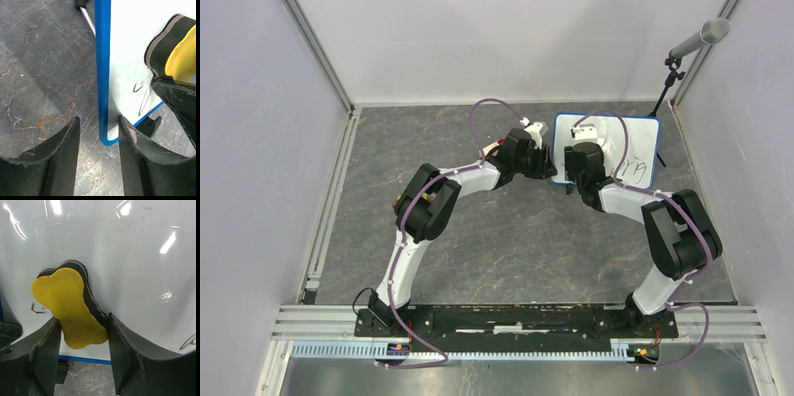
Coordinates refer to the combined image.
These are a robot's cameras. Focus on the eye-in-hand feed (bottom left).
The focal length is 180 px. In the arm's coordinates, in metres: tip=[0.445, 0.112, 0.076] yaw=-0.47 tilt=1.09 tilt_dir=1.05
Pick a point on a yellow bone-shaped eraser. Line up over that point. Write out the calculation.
Yellow bone-shaped eraser: pixel (69, 302)
Where the gripper would land: (84, 318)
Error right in the picture ≈ -0.013 m
Error up in the picture ≈ 0.009 m
Picture right, in the arm's axes = (cos(yaw), sin(yaw)) = (cos(-0.47), sin(-0.47)) = (0.892, -0.453)
Picture up, in the arm's axes = (-sin(yaw), cos(yaw)) = (0.453, 0.892)
Move = error right × picture right + error up × picture up = -0.013 × (0.892, -0.453) + 0.009 × (0.453, 0.892) = (-0.008, 0.014) m
Target = tip + move = (0.445, 0.112) + (-0.008, 0.014) = (0.437, 0.126) m
Length of the move = √((-0.008)² + 0.014²) = 0.016 m
Lined up already (within 0.02 m)? 0.016 < 0.02, so yes
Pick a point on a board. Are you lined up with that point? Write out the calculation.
Board: pixel (143, 261)
Where the gripper would land: (84, 318)
Error right in the picture ≈ 0.037 m
Error up in the picture ≈ 0.037 m
Picture right, in the arm's axes = (cos(yaw), sin(yaw)) = (cos(-0.47), sin(-0.47)) = (0.892, -0.453)
Picture up, in the arm's axes = (-sin(yaw), cos(yaw)) = (0.453, 0.892)
Move = error right × picture right + error up × picture up = 0.037 × (0.892, -0.453) + 0.037 × (0.453, 0.892) = (0.050, 0.016) m
Target = tip + move = (0.445, 0.112) + (0.050, 0.016) = (0.495, 0.128) m
Length of the move = √(0.050² + 0.016²) = 0.052 m
Lined up (within 0.02 m)? 0.052 ≥ 0.02, so no
